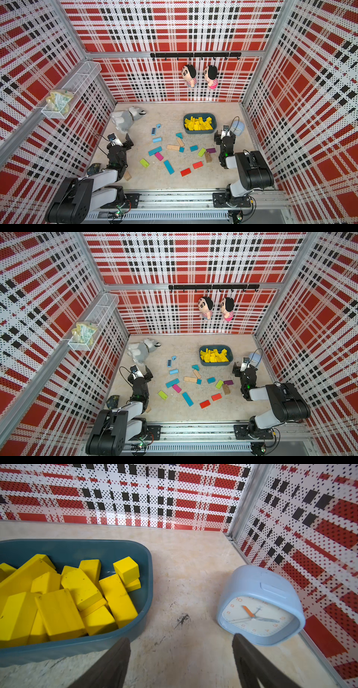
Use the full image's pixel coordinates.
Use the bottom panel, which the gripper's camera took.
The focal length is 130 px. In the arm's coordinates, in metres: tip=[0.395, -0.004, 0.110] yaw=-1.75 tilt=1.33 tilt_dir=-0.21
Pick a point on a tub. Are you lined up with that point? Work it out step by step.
Tub: pixel (77, 549)
Going straight down, the gripper lands at: (172, 679)
Gap right in the picture ≈ -0.174 m
Gap up in the picture ≈ 0.147 m
Picture right, in the arm's axes = (cos(yaw), sin(yaw)) = (cos(-1.75), sin(-1.75)) = (-0.178, -0.984)
Picture up, in the arm's axes = (-sin(yaw), cos(yaw)) = (0.984, -0.178)
Move = gap right × picture right + gap up × picture up = -0.174 × (-0.178, -0.984) + 0.147 × (0.984, -0.178) = (0.176, 0.145) m
New position = tip + move = (0.395, -0.004) + (0.176, 0.145) = (0.571, 0.141) m
Length of the move = √(0.176² + 0.145²) = 0.228 m
Lined up (within 0.02 m)? 0.228 ≥ 0.02, so no
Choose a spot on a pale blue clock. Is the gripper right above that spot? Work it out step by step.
Pale blue clock: pixel (259, 607)
Going straight down, the gripper lands at: (172, 679)
Gap right in the picture ≈ 0.107 m
Gap up in the picture ≈ 0.060 m
Picture right, in the arm's axes = (cos(yaw), sin(yaw)) = (cos(-1.75), sin(-1.75)) = (-0.178, -0.984)
Picture up, in the arm's axes = (-sin(yaw), cos(yaw)) = (0.984, -0.178)
Move = gap right × picture right + gap up × picture up = 0.107 × (-0.178, -0.984) + 0.060 × (0.984, -0.178) = (0.040, -0.116) m
New position = tip + move = (0.395, -0.004) + (0.040, -0.116) = (0.435, -0.120) m
Length of the move = √(0.040² + (-0.116)²) = 0.123 m
Lined up (within 0.02 m)? 0.123 ≥ 0.02, so no
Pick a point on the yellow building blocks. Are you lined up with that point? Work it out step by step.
Yellow building blocks: pixel (58, 599)
Going straight down, the gripper lands at: (172, 679)
Gap right in the picture ≈ -0.146 m
Gap up in the picture ≈ 0.057 m
Picture right, in the arm's axes = (cos(yaw), sin(yaw)) = (cos(-1.75), sin(-1.75)) = (-0.178, -0.984)
Picture up, in the arm's axes = (-sin(yaw), cos(yaw)) = (0.984, -0.178)
Move = gap right × picture right + gap up × picture up = -0.146 × (-0.178, -0.984) + 0.057 × (0.984, -0.178) = (0.082, 0.134) m
New position = tip + move = (0.395, -0.004) + (0.082, 0.134) = (0.477, 0.130) m
Length of the move = √(0.082² + 0.134²) = 0.157 m
Lined up (within 0.02 m)? 0.157 ≥ 0.02, so no
